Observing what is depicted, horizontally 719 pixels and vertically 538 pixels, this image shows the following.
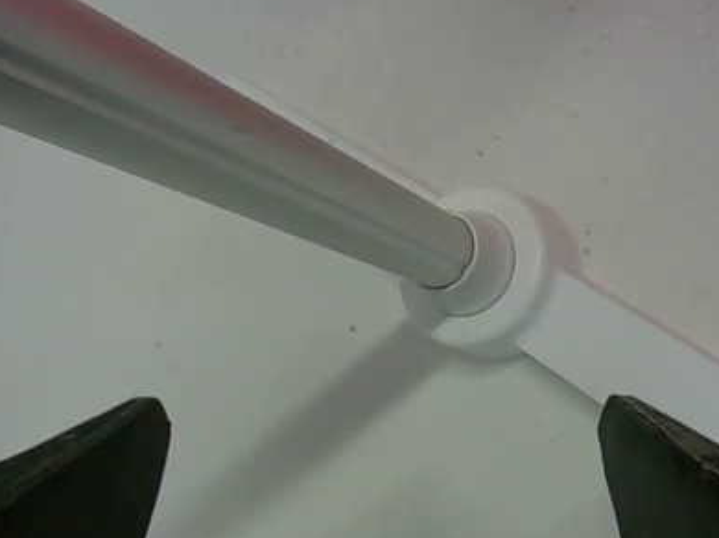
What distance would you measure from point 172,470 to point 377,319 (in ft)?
0.45

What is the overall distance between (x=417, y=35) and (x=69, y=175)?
248mm

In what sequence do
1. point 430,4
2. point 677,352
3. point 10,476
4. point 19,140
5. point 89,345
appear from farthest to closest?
point 19,140 → point 89,345 → point 430,4 → point 677,352 → point 10,476

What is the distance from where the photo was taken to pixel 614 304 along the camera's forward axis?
21.6 centimetres

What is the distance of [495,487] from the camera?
247mm

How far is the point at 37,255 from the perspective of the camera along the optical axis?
457 millimetres

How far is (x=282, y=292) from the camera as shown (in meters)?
0.33

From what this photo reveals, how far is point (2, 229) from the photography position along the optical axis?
0.49 metres

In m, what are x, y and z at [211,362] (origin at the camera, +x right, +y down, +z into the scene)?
(-0.071, 0.044, 0.347)

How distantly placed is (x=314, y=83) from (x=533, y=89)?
110mm

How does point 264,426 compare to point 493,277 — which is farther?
point 264,426

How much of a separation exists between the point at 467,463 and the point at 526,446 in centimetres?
2.4

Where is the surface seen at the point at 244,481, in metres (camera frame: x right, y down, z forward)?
(-0.052, 0.095, 0.320)

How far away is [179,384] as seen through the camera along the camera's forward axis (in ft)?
1.17

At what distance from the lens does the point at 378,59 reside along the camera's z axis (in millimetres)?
315

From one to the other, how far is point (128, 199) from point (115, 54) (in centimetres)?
29.9

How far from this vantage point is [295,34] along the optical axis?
35.0 cm

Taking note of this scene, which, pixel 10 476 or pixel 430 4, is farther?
pixel 430 4

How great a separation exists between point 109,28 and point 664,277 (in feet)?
0.58

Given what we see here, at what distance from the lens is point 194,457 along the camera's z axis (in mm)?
342

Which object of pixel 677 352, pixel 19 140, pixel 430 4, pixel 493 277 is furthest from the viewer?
pixel 19 140

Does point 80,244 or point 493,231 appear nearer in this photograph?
point 493,231

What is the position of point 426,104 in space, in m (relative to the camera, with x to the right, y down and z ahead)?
(0.027, -0.067, 0.296)
